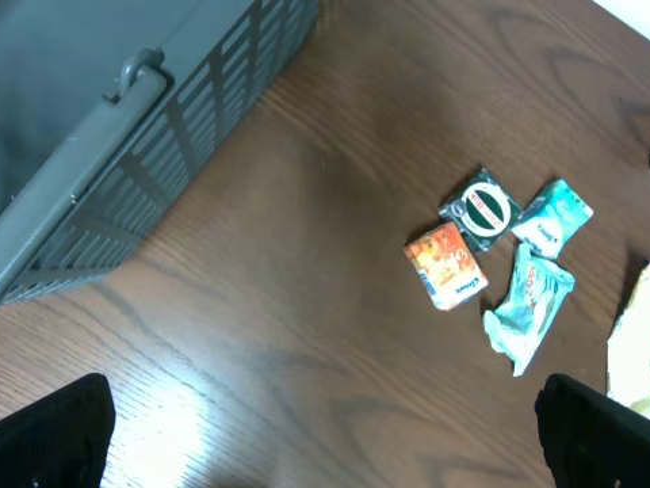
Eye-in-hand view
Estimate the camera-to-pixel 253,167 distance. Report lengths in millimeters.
444
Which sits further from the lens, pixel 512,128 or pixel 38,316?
pixel 512,128
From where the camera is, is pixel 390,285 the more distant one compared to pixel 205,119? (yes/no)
Yes.
